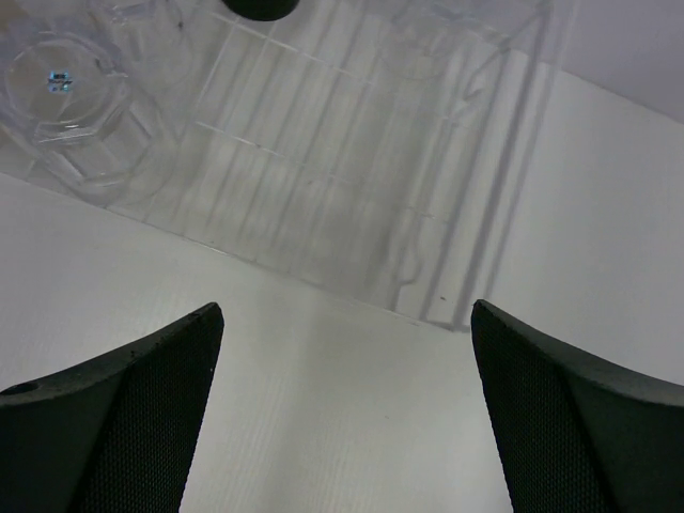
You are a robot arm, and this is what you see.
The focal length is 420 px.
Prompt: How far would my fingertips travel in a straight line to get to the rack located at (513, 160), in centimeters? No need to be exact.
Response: ~33 cm

